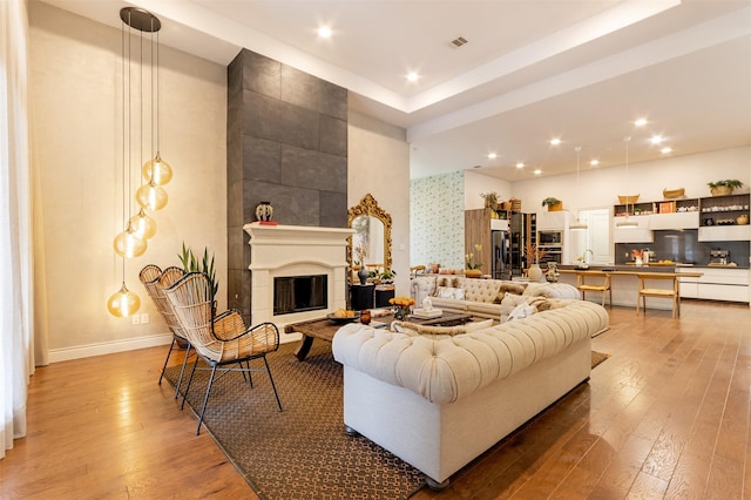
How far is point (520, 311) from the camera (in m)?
2.959
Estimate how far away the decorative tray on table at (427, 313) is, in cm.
406.4
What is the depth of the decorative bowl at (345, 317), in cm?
377.3
